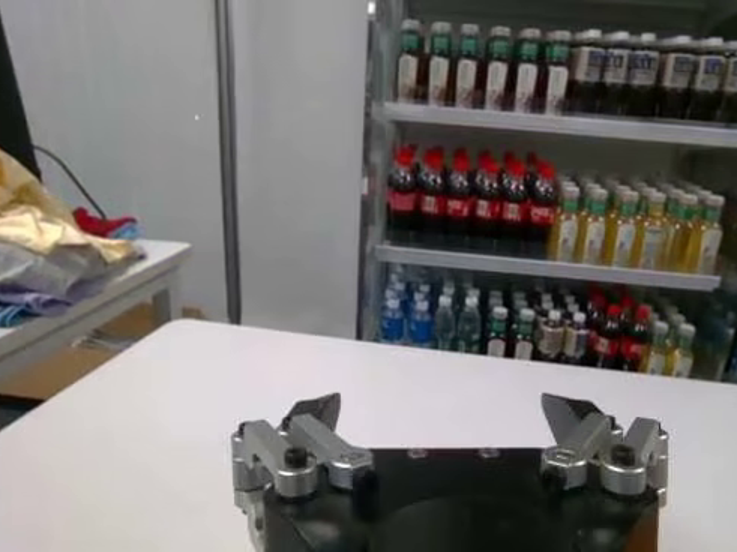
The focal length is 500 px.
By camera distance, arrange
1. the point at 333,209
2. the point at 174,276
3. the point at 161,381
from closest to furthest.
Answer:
1. the point at 161,381
2. the point at 174,276
3. the point at 333,209

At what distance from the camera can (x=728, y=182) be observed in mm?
1180

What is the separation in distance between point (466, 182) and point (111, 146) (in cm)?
142.3

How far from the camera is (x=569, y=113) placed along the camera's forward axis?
1.18 m

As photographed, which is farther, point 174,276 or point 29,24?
point 29,24

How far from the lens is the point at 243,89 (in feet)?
5.92

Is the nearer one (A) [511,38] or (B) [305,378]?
(B) [305,378]

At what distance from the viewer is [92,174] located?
199.6 cm

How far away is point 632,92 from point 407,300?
780 millimetres

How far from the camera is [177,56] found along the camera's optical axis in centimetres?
181.4

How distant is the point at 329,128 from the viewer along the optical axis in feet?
5.84

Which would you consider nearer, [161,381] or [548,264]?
[161,381]

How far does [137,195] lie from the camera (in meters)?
1.99

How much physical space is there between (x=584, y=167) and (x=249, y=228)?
4.017 feet

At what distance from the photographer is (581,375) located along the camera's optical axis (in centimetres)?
55.1

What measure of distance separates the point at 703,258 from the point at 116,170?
6.566 feet

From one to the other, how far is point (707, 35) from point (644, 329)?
2.743 feet

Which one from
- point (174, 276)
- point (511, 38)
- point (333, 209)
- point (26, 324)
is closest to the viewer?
point (26, 324)

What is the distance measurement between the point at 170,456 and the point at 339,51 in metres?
1.57

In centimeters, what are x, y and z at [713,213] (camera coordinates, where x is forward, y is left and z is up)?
(115.2, -85.7, 15.5)

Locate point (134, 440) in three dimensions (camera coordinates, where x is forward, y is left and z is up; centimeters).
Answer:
(43.7, 19.9, -14.0)

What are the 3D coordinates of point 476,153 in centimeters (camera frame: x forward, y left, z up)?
(148.3, -32.9, 37.0)

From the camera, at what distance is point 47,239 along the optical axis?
0.71 m
